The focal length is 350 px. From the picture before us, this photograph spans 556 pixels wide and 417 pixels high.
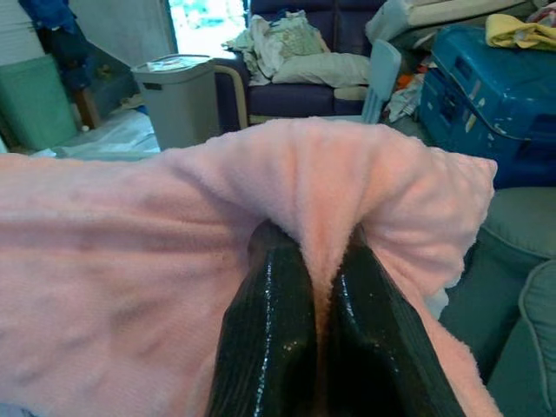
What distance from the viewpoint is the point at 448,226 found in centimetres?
11.7

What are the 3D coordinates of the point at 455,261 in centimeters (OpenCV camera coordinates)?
(6.3, 1.9, 12.3)

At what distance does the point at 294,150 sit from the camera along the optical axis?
90mm

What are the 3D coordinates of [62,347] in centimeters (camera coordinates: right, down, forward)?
(-6.1, 4.0, 10.1)

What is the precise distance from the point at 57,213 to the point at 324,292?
96mm

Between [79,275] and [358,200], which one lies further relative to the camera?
[79,275]

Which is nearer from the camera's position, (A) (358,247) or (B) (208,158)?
(A) (358,247)

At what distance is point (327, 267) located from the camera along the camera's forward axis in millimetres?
69

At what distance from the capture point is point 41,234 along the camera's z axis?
0.12 metres

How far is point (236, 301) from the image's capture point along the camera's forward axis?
65 mm

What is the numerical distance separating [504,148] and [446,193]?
706mm

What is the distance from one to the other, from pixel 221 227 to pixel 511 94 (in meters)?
0.78

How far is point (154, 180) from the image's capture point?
11.5 centimetres

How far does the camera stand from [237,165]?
97mm

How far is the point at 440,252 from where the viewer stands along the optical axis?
4.64 inches

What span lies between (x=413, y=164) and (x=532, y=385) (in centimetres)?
60.3

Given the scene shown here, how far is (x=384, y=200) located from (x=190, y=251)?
0.06 meters

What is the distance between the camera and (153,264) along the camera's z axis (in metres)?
0.11

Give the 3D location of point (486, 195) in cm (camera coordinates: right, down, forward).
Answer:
(8.9, -0.5, 14.9)

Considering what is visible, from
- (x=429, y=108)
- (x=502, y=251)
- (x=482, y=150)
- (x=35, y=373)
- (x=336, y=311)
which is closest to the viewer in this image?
(x=336, y=311)

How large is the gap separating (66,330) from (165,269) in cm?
3.2

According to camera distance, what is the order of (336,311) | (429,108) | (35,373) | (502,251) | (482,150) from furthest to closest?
1. (429,108)
2. (482,150)
3. (502,251)
4. (35,373)
5. (336,311)

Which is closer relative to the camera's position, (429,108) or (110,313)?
(110,313)
